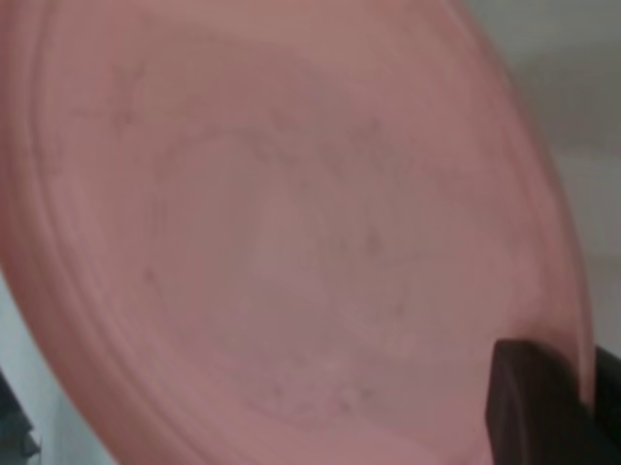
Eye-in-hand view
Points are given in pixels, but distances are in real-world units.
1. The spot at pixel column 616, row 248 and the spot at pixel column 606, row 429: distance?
5.9 cm
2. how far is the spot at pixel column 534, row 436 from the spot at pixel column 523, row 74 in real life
11.2 cm
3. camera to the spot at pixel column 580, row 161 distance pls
15.7 cm
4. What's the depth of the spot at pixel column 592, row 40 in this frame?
15.2 cm
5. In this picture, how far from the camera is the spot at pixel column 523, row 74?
16.7 cm
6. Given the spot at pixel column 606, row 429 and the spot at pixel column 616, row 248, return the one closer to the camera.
The spot at pixel column 606, row 429
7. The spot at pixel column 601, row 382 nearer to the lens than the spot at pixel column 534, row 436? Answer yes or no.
No
